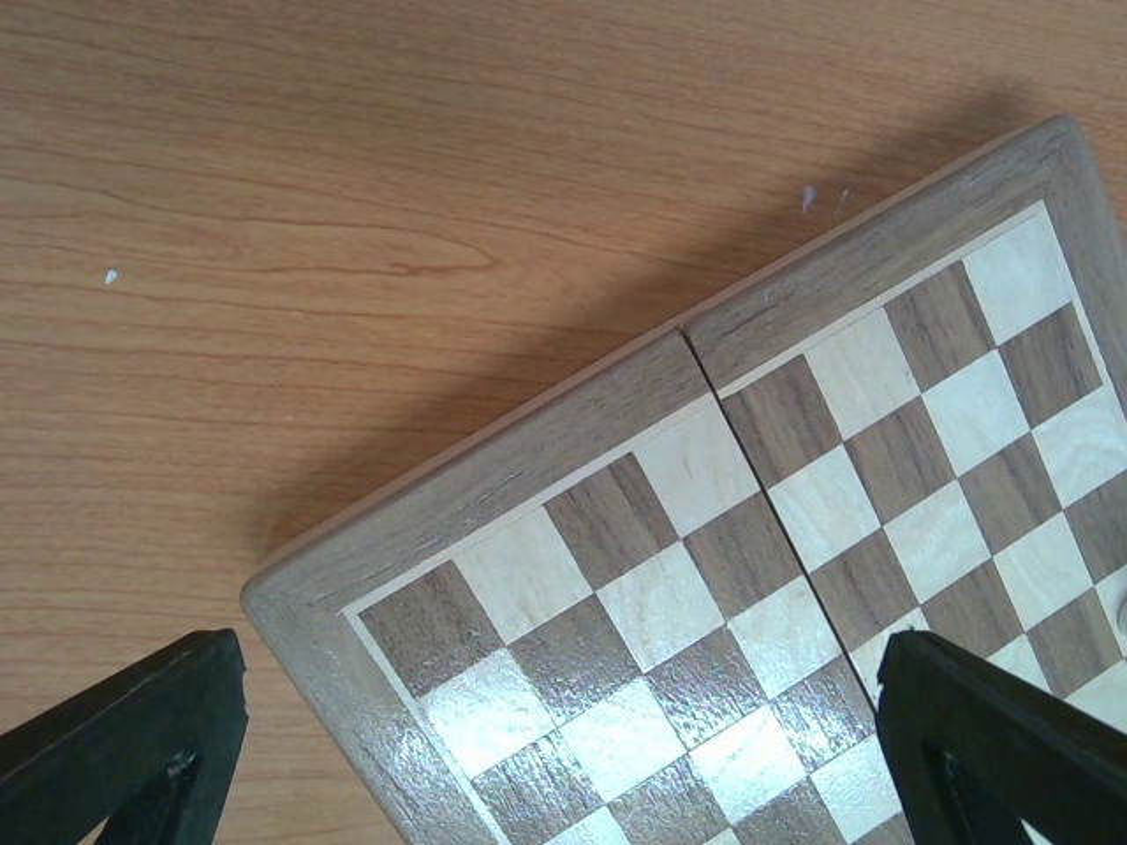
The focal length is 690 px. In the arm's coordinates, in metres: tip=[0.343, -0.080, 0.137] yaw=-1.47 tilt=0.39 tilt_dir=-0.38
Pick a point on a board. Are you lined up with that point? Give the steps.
Board: pixel (608, 625)
Going straight down, the gripper lands at: (495, 517)
Error right in the image ≈ 0.033 m
Error up in the image ≈ -0.033 m
Image right, in the arm's axes = (cos(yaw), sin(yaw)) = (cos(-1.47), sin(-1.47)) = (0.101, -0.995)
Image up, in the arm's axes = (-sin(yaw), cos(yaw)) = (0.995, 0.101)
Move = error right × image right + error up × image up = 0.033 × (0.101, -0.995) + (-0.033) × (0.995, 0.101) = (-0.030, -0.036) m
Goal = tip + move = (0.343, -0.080) + (-0.030, -0.036) = (0.313, -0.116) m
Length of the move = √((-0.030)² + (-0.036)²) = 0.047 m
Lined up (within 0.02 m)? 0.047 ≥ 0.02, so no
